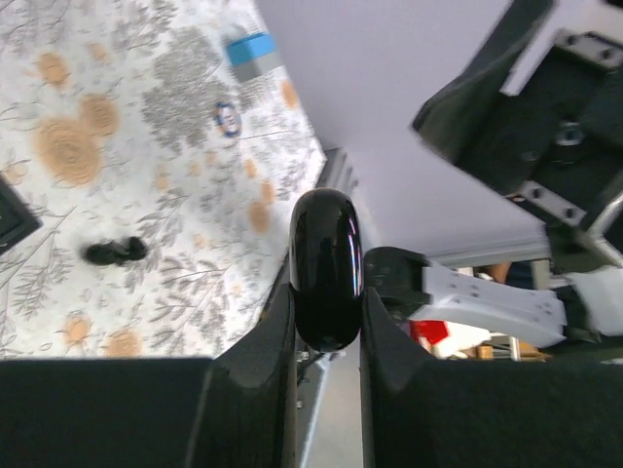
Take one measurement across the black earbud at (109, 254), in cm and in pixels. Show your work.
True size ≈ 4.2 cm
Edges: (85, 259), (146, 247)
Size in the image = sqrt((146 - 85)^2 + (259 - 247)^2) = 62 px
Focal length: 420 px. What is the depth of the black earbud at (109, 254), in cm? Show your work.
Distance from the camera = focal length * true size / size in the image = 420 * 4.2 / 62 = 28.5 cm
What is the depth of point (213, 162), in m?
0.417
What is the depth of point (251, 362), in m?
0.080
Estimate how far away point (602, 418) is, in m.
0.031
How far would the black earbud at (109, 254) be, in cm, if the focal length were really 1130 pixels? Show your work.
Distance from the camera = focal length * true size / size in the image = 1130 * 4.2 / 62 = 76.5 cm
